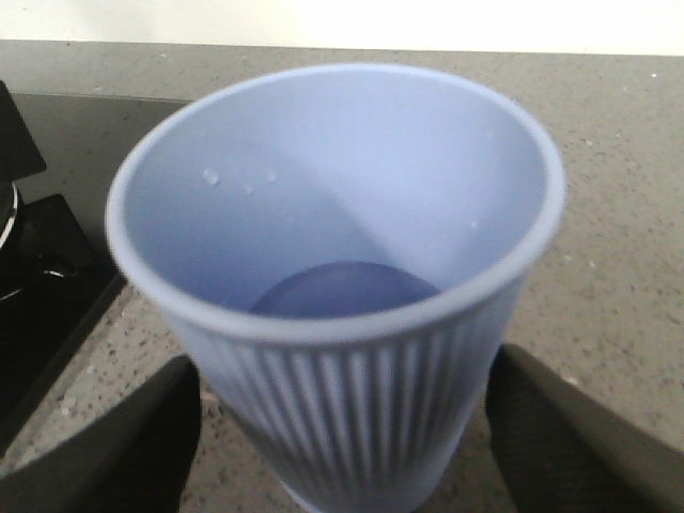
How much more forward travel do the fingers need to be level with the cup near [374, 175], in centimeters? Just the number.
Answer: 2.7
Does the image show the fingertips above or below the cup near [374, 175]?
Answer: below
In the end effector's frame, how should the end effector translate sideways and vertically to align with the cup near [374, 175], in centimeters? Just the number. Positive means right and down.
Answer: (0.7, -4.2)
